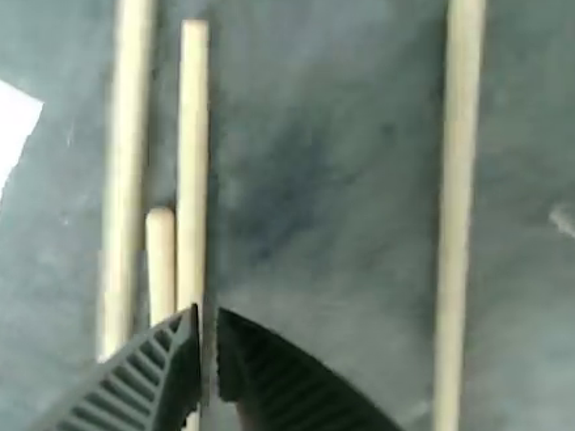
How far is it from point (413, 177) over to point (540, 89) in millimeters? A rough figure will do.
28 mm

how far apart point (140, 291) and point (321, 402)
(Unit: millimeters) A rough figure will do.
55 mm

What's the length of the vector from point (84, 408) to point (278, 415) in millimeters? A rough figure will do.
31 mm

Judging by depth only, is point (321, 402) nearer to the viewer than point (413, 177)?
yes

Point (540, 89) is it farther from camera than point (278, 415)?
yes

What's the camera's distance to point (140, 291) in millimeters? A rough figure will do.
134 mm

